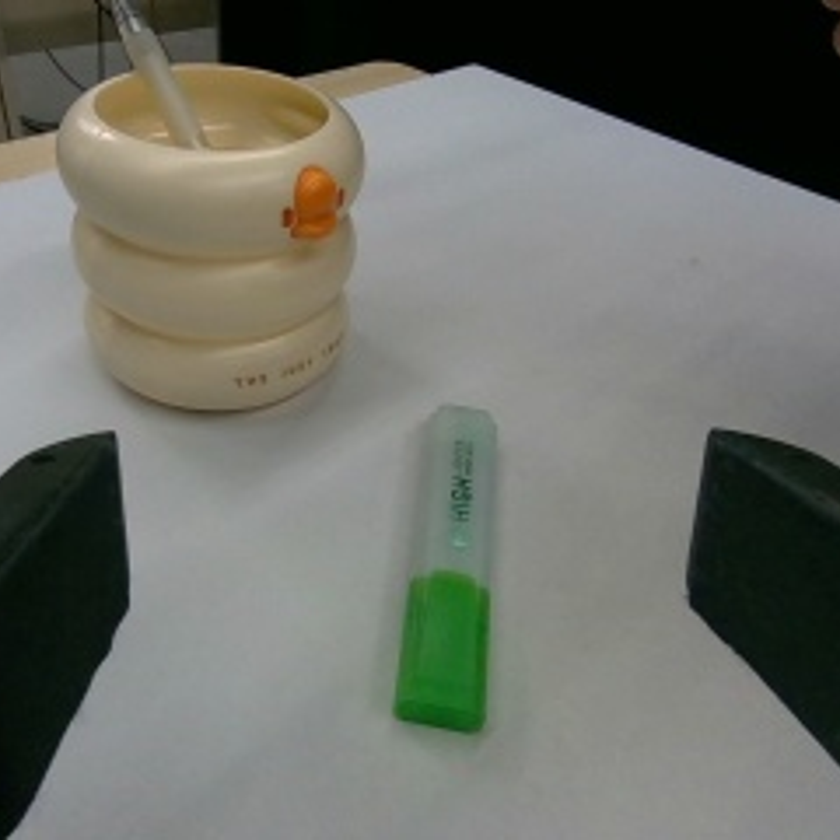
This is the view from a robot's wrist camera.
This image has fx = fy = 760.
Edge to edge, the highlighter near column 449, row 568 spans 1 inch.
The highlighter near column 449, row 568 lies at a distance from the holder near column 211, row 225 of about 5 inches.
